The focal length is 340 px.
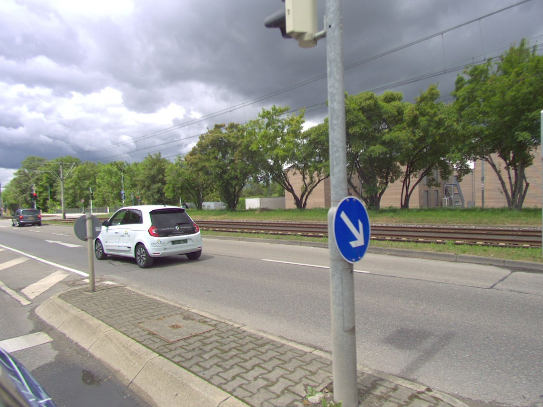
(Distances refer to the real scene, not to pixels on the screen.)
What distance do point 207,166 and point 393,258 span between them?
76.6 ft

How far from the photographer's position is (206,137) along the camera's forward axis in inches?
1299

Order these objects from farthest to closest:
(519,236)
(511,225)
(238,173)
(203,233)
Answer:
(238,173)
(511,225)
(519,236)
(203,233)

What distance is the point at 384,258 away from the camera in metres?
8.41

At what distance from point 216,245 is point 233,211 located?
23.6 metres

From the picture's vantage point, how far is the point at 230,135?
30677mm

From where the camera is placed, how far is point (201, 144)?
31.0 meters

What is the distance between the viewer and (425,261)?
794 cm

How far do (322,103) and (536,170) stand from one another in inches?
1417

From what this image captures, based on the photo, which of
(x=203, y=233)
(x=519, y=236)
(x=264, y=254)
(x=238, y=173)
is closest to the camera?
(x=203, y=233)

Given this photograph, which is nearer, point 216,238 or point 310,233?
point 216,238

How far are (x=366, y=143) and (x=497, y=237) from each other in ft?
36.3

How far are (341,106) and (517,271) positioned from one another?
258 inches

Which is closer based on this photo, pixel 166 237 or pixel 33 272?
pixel 166 237

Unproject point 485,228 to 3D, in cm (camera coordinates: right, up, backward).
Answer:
(938, -107, -1445)

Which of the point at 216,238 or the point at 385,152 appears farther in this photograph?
the point at 385,152

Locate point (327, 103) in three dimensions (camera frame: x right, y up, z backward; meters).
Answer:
(0.35, 0.62, -2.13)

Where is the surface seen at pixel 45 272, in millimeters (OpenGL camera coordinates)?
(-5418, -1606, -8388)

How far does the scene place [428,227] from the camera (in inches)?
658

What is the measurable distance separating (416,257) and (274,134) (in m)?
18.8

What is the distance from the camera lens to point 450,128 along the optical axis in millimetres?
17845

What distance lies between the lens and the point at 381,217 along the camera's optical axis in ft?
67.5

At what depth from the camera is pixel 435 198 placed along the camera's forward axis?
4105 centimetres
